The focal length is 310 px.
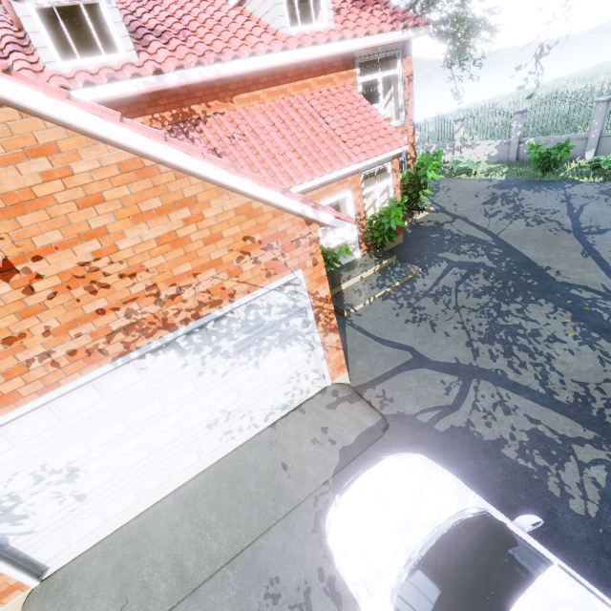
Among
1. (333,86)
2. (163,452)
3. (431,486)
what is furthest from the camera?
(333,86)

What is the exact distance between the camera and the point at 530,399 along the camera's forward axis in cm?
517

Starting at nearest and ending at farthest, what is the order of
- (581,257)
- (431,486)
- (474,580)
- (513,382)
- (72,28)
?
(474,580) < (431,486) < (513,382) < (72,28) < (581,257)

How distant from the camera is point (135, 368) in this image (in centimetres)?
401

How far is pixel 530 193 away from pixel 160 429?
50.7ft

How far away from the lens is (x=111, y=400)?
157 inches

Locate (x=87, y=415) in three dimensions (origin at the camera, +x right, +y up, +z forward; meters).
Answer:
(-2.78, -1.40, 3.89)

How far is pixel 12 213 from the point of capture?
281cm

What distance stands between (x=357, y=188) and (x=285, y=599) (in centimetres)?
943

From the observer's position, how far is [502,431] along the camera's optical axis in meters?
4.84

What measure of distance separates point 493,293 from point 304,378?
546 centimetres

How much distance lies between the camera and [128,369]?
3.96 metres

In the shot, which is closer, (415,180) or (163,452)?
(163,452)

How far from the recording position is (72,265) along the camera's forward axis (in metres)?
3.18

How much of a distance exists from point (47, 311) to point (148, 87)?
6.59 meters

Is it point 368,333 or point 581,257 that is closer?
point 368,333

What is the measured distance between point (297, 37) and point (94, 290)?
9.63 meters

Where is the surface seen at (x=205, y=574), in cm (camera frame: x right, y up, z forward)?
(-135, -364, 413)

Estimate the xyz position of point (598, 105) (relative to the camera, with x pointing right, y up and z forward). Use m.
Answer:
(12.32, 8.42, 12.87)

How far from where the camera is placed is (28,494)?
3844 mm

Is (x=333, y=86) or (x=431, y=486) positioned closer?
(x=431, y=486)

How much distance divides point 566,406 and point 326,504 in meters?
4.15

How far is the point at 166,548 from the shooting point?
4344 mm
